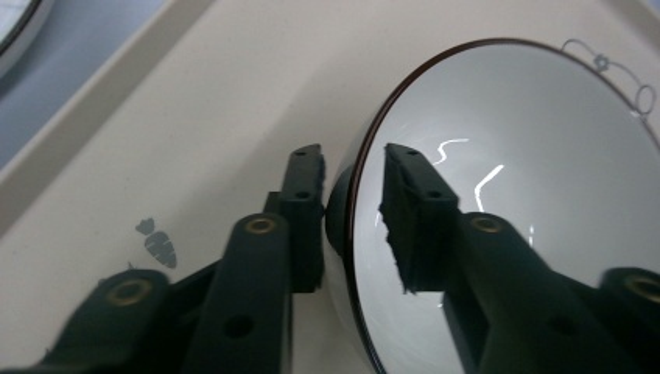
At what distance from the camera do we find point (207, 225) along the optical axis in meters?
0.128

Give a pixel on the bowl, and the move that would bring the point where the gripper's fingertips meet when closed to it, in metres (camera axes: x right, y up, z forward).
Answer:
(505, 156), offset (0.055, 0.013, 0.012)

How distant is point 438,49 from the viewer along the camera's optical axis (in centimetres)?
16.8

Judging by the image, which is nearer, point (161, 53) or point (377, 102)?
point (161, 53)

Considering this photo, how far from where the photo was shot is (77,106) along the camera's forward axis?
0.112 m

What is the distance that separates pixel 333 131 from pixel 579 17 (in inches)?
6.82

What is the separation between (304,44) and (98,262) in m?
0.117

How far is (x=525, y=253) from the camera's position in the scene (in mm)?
64

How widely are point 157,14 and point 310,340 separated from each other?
0.135 m

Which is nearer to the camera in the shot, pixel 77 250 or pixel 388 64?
pixel 77 250

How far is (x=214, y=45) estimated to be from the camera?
0.451 ft

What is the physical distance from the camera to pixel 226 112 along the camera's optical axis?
5.33 inches

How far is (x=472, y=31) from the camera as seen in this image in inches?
6.92

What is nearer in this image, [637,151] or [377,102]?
[637,151]

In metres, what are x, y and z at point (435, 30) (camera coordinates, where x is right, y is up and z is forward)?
(0.053, 0.079, 0.169)

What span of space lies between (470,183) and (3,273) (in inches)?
6.66

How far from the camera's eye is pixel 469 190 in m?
0.142

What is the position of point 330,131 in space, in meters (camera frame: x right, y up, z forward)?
(0.000, 0.024, 0.147)
